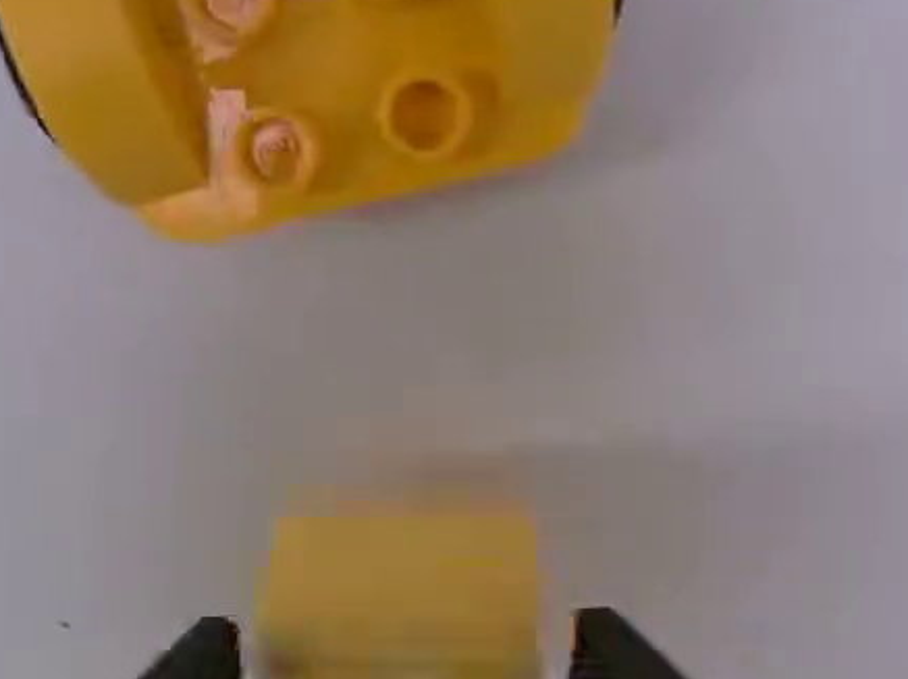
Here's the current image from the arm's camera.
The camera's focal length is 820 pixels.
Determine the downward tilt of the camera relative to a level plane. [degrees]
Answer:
73°
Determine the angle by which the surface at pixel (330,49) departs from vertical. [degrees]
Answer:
87°
